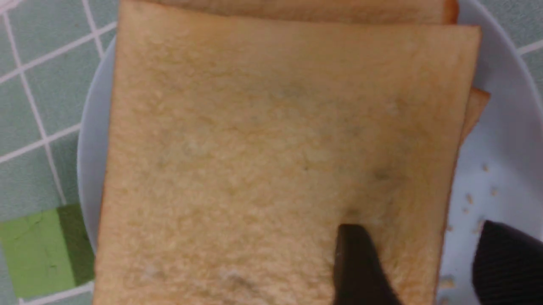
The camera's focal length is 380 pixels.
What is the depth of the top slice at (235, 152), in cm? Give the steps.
True size ≈ 10.2 cm
Edge pixels: (108, 152), (457, 152)
Apparent size = 457 - 108 = 349 px
Distance = focal length * true size / apparent size = 380 * 10.2 / 349 = 11.1 cm
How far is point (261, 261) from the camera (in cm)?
11.3
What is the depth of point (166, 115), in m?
0.115
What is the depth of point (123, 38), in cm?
11.6
